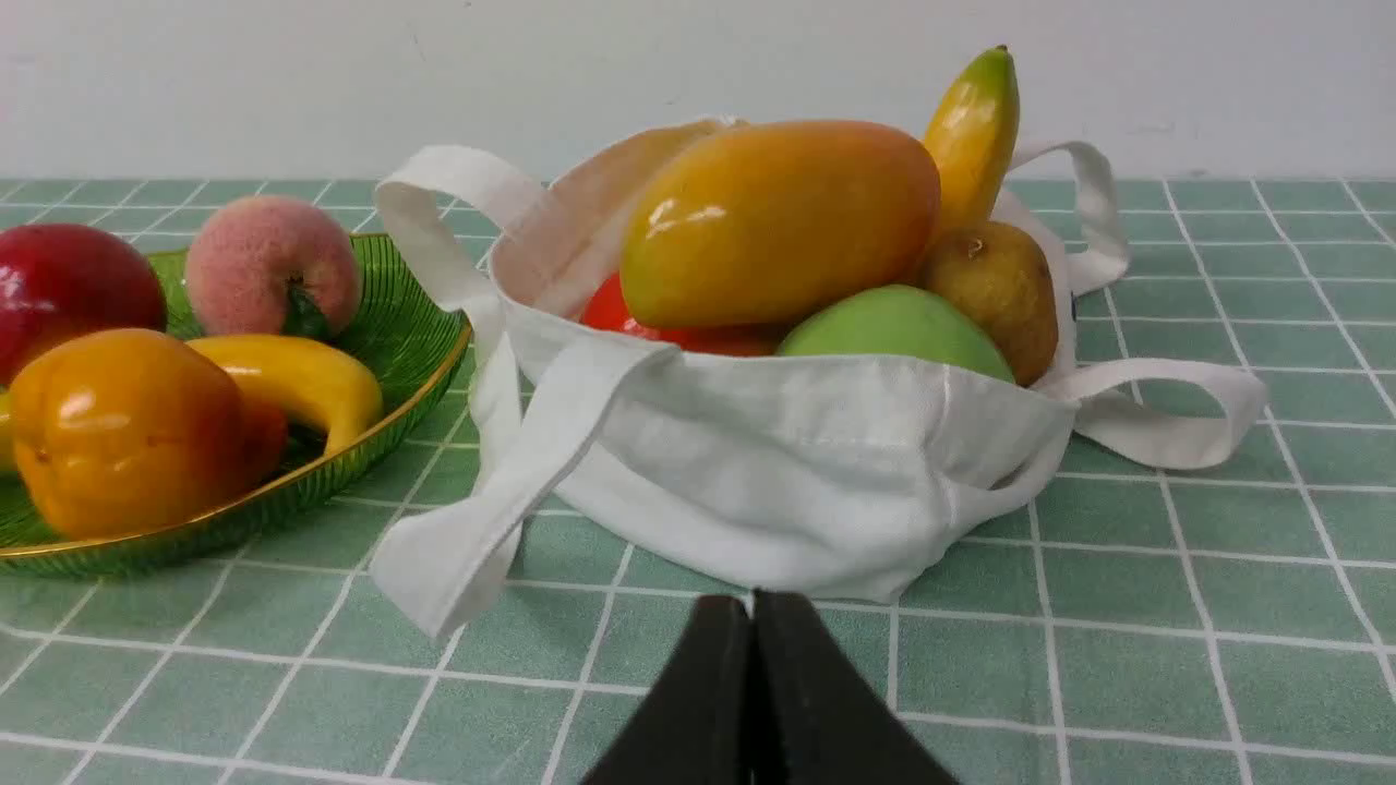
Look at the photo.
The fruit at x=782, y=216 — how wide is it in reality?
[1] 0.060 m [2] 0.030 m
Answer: [1]
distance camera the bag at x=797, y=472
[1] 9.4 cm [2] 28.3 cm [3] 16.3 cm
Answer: [2]
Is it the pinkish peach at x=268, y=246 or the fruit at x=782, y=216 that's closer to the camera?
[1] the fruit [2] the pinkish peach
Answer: [1]
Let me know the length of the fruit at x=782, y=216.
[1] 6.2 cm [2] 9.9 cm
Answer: [2]
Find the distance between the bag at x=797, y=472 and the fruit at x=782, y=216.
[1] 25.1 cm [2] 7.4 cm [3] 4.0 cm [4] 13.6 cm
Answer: [2]
